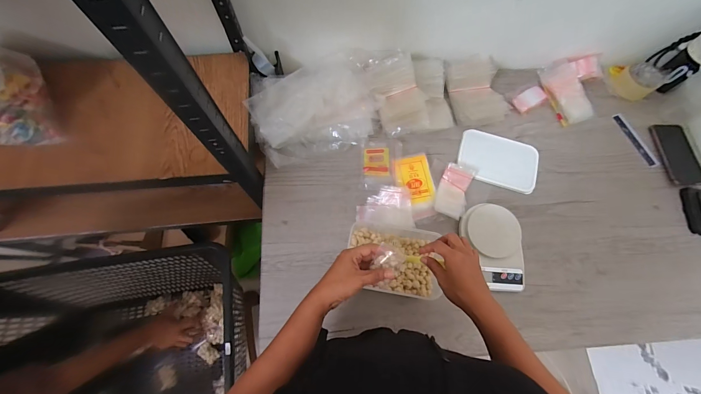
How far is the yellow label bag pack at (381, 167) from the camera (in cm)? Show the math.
Endpoints: (376, 138), (376, 188)
Actual span ≈ 11.6 cm
Apparent span = 188 - 138 = 50 px
Focal length ≈ 300 px
Distance from the camera = focal length * actual span / apparent span = 300 * 11.6 / 50 = 69.6 cm
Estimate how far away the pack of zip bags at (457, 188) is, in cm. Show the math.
Endpoints: (460, 165), (446, 215)
Actual span ≈ 11.8 cm
Apparent span = sqrt((460 - 446)^2 + (215 - 165)^2) = 52 px
Distance from the camera = focal length * actual span / apparent span = 300 * 11.8 / 52 = 68.1 cm
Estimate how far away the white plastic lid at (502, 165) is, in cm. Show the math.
Endpoints: (458, 150), (537, 173)
Actual span ≈ 19.6 cm
Apparent span = sqrt((537 - 458)^2 + (173 - 150)^2) = 82 px
Distance from the camera = focal length * actual span / apparent span = 300 * 19.6 / 82 = 71.7 cm
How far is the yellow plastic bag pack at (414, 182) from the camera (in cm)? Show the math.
Endpoints: (407, 156), (424, 218)
Actual span ≈ 14.4 cm
Apparent span = sqrt((424 - 407)^2 + (218 - 156)^2) = 64 px
Distance from the camera = focal length * actual span / apparent span = 300 * 14.4 / 64 = 67.5 cm
